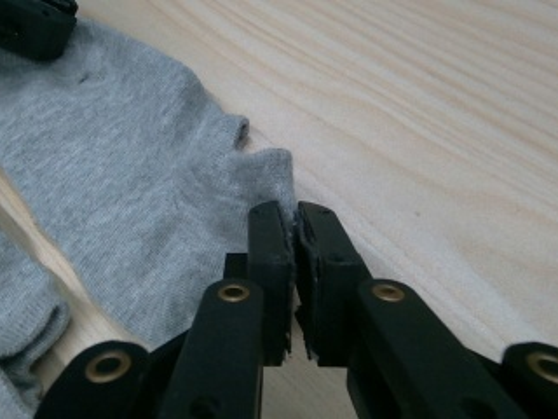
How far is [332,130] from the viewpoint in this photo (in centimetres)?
14.7

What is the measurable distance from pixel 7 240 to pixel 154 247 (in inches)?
2.34

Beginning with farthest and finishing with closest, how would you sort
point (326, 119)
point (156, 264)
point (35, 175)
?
point (326, 119), point (35, 175), point (156, 264)

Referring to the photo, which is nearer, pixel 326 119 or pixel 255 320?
pixel 255 320

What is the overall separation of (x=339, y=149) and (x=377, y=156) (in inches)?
0.56

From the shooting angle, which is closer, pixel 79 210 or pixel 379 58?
pixel 79 210

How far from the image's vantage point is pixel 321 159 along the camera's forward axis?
141mm

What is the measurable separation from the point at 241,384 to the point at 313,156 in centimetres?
10.5

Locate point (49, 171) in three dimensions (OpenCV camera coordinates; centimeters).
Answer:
(-8.1, -1.3, 12.8)

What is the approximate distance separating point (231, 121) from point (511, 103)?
0.109m

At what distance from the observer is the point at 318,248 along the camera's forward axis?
0.251 feet

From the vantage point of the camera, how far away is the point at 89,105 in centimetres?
14.7

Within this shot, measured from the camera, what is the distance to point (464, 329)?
116 mm

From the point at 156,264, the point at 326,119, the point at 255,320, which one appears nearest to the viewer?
the point at 255,320

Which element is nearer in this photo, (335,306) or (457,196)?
(335,306)

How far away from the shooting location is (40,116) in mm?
144

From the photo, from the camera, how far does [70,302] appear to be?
11.9 cm

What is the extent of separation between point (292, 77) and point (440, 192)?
74 millimetres

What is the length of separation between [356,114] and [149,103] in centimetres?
7.9

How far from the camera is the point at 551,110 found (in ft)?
0.490

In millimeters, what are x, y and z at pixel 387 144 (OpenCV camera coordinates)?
(40, -24, 144)

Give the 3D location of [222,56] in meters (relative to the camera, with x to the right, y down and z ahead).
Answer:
(-0.025, -0.067, 0.164)

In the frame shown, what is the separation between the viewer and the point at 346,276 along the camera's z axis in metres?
0.072
